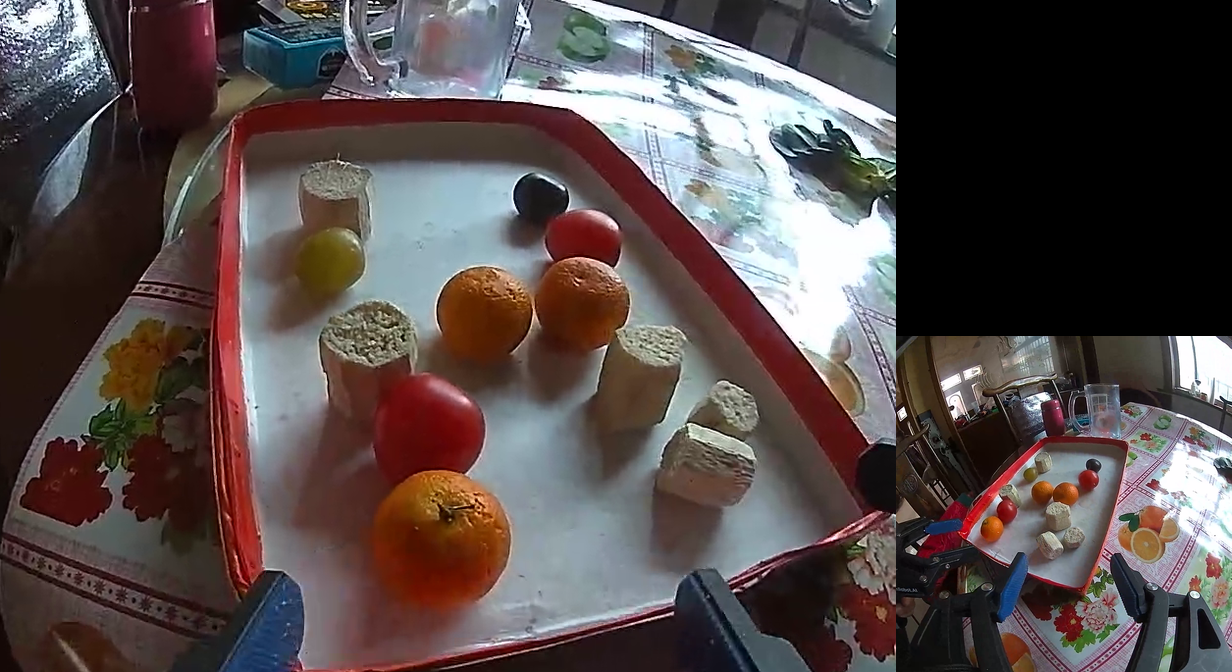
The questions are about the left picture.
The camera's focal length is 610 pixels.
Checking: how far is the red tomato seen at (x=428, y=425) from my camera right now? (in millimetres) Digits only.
166

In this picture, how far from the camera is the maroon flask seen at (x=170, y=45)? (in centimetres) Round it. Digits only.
34

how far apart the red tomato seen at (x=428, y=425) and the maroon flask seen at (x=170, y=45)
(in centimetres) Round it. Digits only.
39

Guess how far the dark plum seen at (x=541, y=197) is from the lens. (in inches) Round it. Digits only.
11

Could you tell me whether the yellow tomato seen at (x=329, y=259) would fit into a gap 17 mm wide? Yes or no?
No.

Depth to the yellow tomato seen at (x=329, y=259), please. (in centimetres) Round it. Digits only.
22

